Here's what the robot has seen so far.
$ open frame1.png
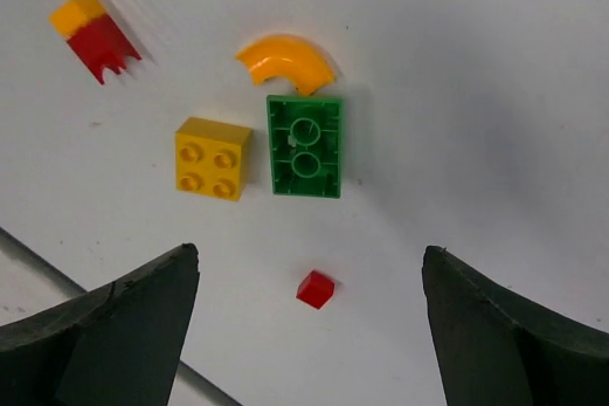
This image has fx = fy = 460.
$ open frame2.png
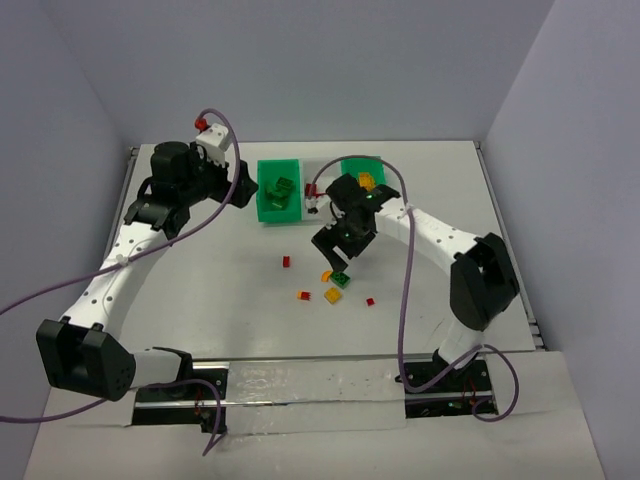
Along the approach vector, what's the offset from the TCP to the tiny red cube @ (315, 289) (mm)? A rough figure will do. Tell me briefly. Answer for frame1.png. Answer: That'd be 47 millimeters.
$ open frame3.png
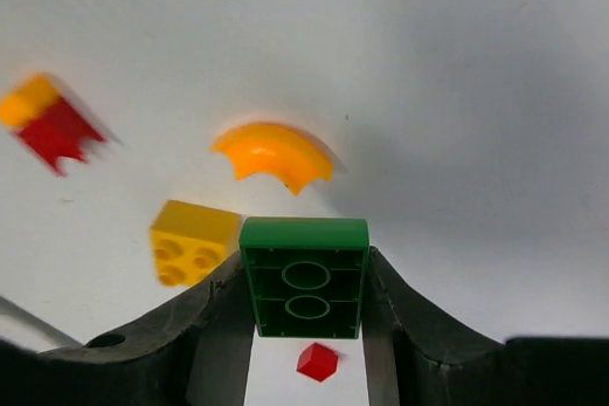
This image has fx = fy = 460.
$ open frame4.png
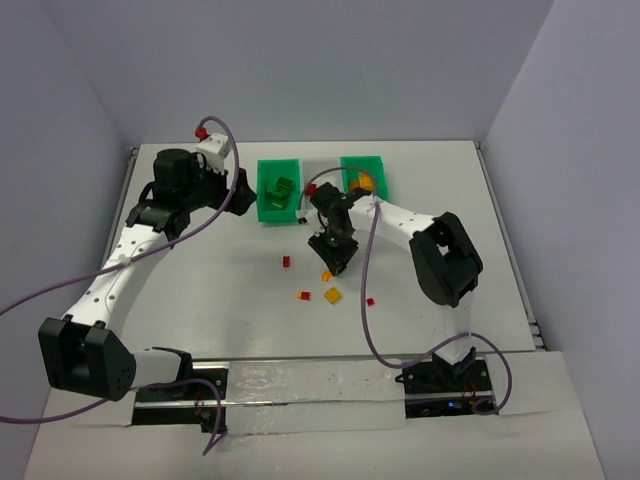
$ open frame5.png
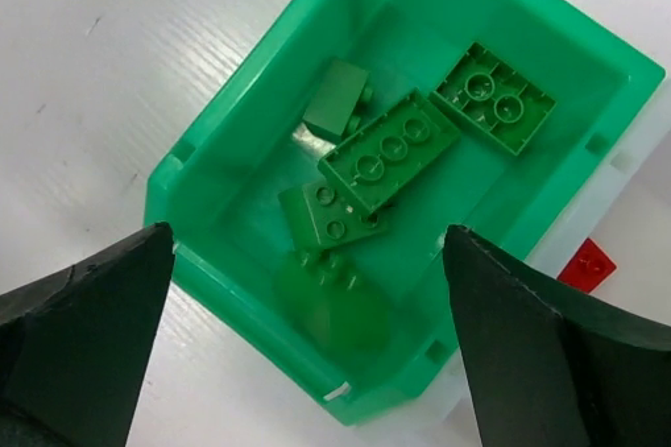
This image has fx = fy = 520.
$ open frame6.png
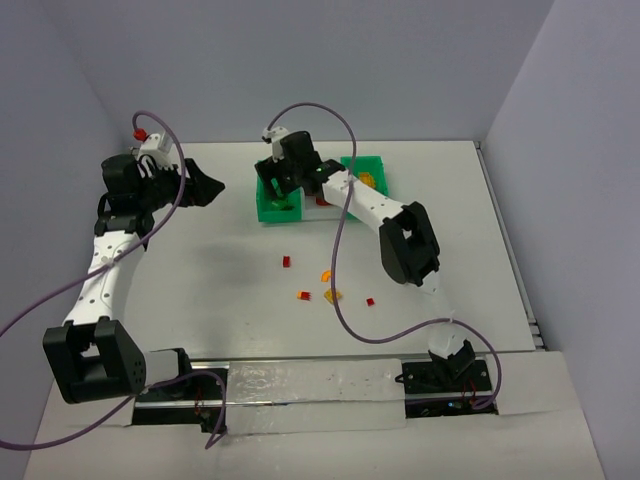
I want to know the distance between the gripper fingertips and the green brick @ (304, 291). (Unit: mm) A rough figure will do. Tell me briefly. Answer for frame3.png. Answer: It's 19 millimeters.
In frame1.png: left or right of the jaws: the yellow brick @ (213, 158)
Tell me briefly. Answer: Left, that's it.
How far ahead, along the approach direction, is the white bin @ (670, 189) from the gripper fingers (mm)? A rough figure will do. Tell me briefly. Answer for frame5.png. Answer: Approximately 63 millimeters.
